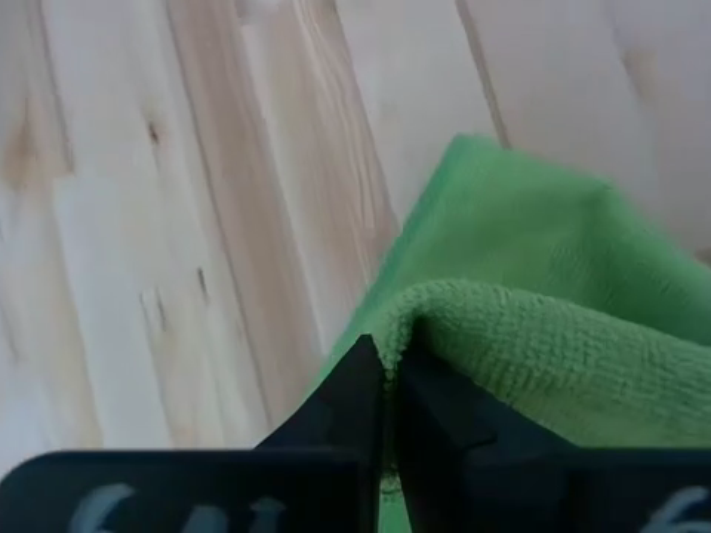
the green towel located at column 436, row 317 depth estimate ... 90 mm
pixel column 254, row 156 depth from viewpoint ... 206 mm
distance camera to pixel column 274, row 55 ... 203 mm
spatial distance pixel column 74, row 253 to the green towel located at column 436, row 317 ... 221 mm
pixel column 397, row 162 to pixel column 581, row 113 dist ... 64 mm
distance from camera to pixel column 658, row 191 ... 156 mm
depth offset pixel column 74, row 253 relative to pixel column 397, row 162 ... 57 mm
